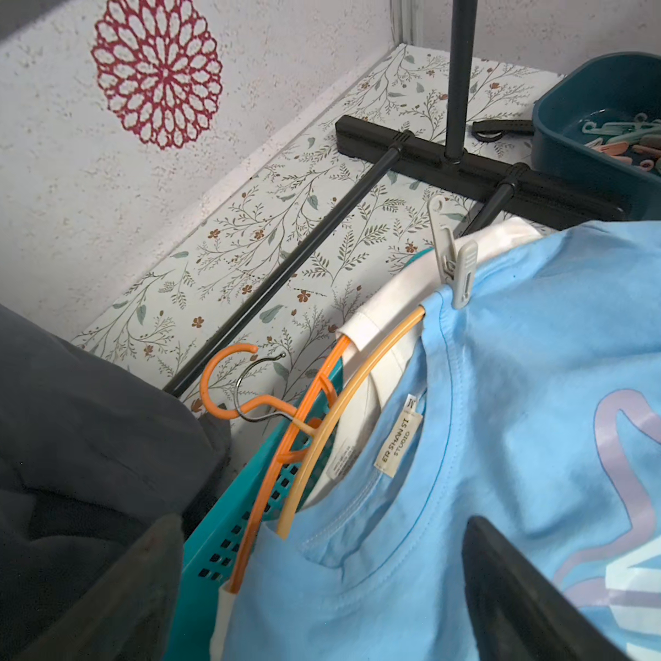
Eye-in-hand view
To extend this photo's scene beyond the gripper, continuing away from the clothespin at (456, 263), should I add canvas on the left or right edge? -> left
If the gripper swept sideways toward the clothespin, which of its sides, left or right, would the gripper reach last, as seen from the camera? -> right
